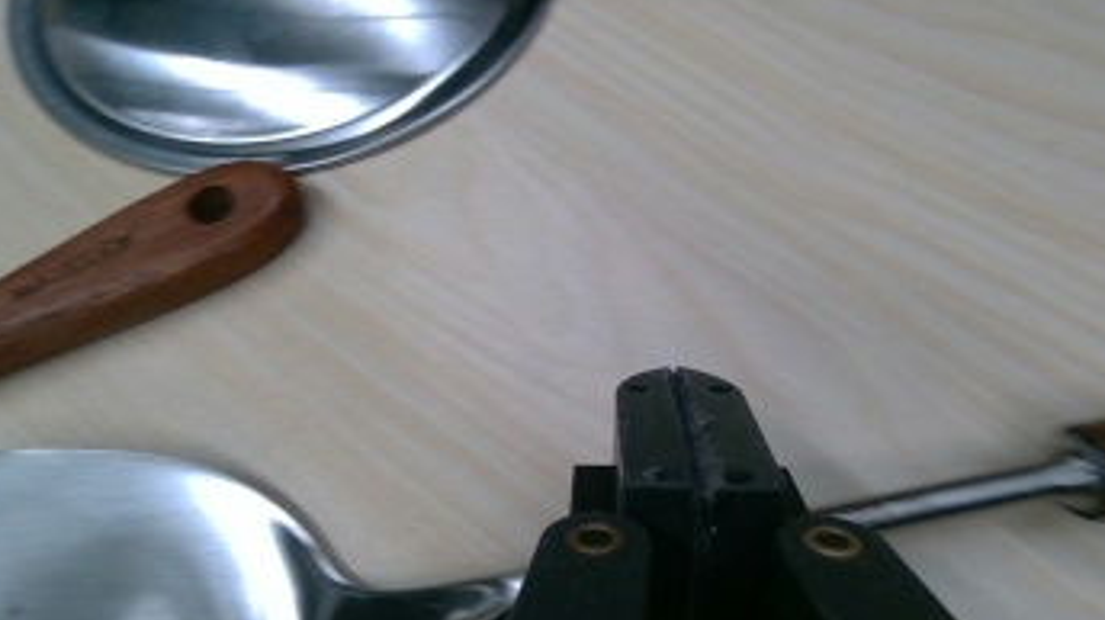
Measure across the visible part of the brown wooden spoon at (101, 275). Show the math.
True size ~ 2.1 cm
Edges: (80, 233), (126, 325)
Size in pixels = sqrt((126 - 80)**2 + (325 - 233)**2) = 103 px
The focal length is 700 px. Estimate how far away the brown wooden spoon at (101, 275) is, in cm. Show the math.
Depth = focal length * true size / size in pixels = 700 * 2.1 / 103 = 14.3 cm
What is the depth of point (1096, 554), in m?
0.128
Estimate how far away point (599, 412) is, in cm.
14.1
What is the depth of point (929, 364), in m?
0.144
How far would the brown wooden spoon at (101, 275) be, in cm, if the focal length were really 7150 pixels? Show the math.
Depth = focal length * true size / size in pixels = 7150 * 2.1 / 103 = 145.8 cm
